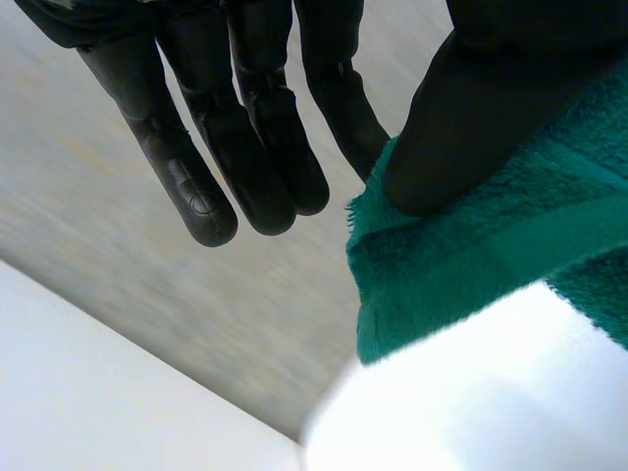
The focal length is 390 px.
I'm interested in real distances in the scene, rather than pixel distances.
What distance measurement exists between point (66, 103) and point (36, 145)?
0.082 m

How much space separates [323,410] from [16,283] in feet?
1.830

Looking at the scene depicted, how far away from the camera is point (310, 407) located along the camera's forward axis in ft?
2.423

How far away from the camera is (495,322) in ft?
1.593

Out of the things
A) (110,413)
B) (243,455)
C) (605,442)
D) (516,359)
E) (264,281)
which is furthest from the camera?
(264,281)

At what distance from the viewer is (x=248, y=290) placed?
691 millimetres

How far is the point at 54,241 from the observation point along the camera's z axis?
631 millimetres

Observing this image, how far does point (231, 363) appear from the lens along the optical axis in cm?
70.3

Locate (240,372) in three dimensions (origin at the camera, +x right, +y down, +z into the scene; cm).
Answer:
(-13.6, 24.6, 70.8)

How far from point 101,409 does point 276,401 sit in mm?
322

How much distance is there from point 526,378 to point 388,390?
0.774ft

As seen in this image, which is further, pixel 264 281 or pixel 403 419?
pixel 264 281

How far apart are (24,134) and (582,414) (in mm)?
810

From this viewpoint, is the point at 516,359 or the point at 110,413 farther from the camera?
the point at 110,413

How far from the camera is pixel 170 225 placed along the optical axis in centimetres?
65.6

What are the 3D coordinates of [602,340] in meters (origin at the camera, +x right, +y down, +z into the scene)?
(0.269, 0.094, 0.356)

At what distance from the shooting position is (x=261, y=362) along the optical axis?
712 millimetres

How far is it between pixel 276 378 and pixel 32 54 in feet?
2.201

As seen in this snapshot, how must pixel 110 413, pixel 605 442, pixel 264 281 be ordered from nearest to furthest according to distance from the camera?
pixel 605 442, pixel 110 413, pixel 264 281

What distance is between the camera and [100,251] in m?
0.644

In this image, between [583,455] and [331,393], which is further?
[331,393]

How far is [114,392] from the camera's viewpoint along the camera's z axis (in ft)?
1.743

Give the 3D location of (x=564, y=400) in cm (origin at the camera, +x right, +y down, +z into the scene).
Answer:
(22.9, 14.9, 35.0)
